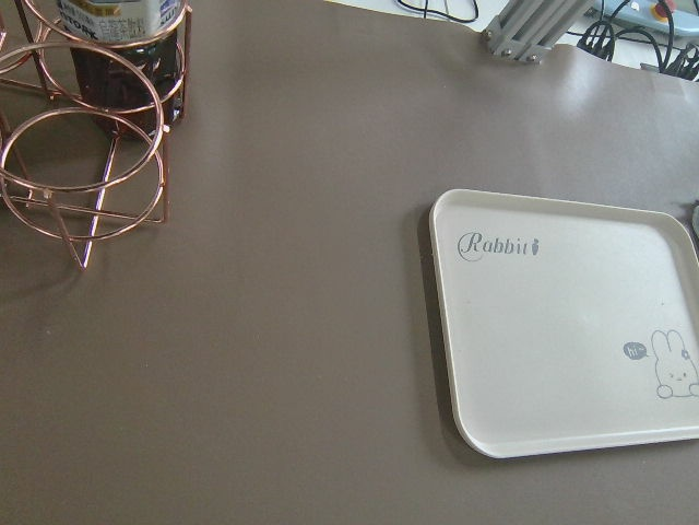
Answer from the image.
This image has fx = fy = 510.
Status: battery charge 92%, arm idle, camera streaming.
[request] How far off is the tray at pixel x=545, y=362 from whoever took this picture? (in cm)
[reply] 42.6 centimeters or so.
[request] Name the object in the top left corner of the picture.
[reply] A copper-coloured wire rack
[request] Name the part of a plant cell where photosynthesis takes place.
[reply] The chloroplast
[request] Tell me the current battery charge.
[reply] 92%
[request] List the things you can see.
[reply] I can see a pale tray, a copper-coloured wire rack holding a dark container, a metal profile and some black cables.
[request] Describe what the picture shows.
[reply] A grey-brown tabletop holds a pale tray with a rabbit drawing and a copper-coloured wire rack, with a metal profile and cables at the far edge.
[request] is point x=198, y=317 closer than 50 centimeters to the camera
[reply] yes
